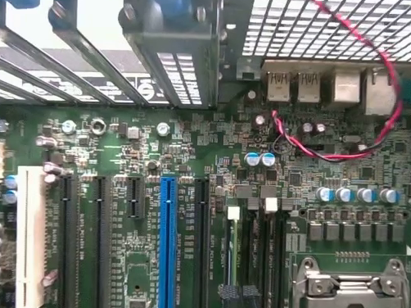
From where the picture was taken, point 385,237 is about 191 millimetres away.
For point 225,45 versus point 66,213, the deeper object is point 66,213.
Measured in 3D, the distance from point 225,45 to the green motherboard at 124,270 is 145 millimetres.
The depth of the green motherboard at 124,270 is 201 millimetres.
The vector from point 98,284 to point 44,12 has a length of 155 millimetres.
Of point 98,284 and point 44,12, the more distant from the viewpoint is point 98,284.
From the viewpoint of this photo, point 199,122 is 205 millimetres away.
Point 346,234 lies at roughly 192 millimetres from the camera.
